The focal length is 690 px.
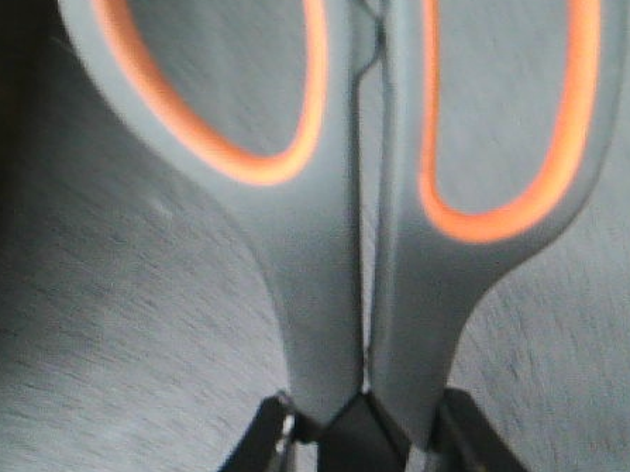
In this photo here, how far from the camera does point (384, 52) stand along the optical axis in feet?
0.297

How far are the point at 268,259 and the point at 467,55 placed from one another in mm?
325

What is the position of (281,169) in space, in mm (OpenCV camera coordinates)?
(-4, -9, 92)

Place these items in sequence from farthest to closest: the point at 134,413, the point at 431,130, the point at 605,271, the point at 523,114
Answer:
the point at 523,114 > the point at 605,271 > the point at 134,413 > the point at 431,130

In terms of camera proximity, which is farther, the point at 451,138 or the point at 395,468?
the point at 451,138

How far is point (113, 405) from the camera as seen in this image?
1.071 feet

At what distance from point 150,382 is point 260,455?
251mm

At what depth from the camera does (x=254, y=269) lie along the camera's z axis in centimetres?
34.8

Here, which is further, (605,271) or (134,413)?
(605,271)

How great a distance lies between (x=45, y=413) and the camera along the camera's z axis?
324mm

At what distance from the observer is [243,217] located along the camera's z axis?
0.306ft

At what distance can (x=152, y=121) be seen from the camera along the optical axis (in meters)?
0.087

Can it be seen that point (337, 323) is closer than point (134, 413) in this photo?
Yes

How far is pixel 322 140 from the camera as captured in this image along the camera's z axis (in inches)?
3.57

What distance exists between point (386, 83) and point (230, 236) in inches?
10.42

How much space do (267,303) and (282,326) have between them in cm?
24.4

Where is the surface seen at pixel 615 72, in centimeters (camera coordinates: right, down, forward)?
(3.8, -2.1, 8.7)

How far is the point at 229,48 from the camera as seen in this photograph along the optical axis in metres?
0.383

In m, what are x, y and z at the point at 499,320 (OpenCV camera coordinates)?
(0.093, 0.043, 0.341)

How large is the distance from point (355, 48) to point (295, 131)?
0.279m

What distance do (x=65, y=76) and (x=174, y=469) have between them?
20.4 centimetres

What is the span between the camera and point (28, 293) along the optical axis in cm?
33.9

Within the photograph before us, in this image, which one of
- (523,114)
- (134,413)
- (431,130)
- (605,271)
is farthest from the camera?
(523,114)
